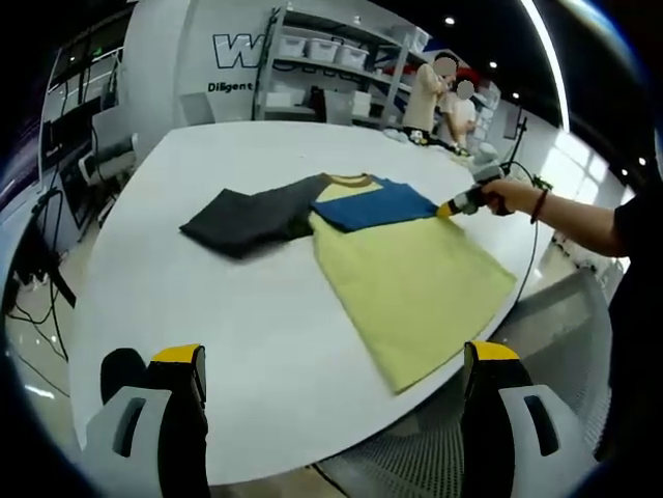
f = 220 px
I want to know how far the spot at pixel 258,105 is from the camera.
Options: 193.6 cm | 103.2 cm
193.6 cm
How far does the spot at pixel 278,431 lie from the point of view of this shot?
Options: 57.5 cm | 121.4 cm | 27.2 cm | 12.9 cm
12.9 cm
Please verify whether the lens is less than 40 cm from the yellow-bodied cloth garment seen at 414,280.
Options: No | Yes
Yes
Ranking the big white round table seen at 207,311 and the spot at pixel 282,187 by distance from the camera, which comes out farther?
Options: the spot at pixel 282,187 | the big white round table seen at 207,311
the spot at pixel 282,187
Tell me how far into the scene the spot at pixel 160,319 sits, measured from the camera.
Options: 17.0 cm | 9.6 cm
17.0 cm
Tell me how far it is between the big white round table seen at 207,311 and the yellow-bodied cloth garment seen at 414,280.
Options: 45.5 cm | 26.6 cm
26.6 cm
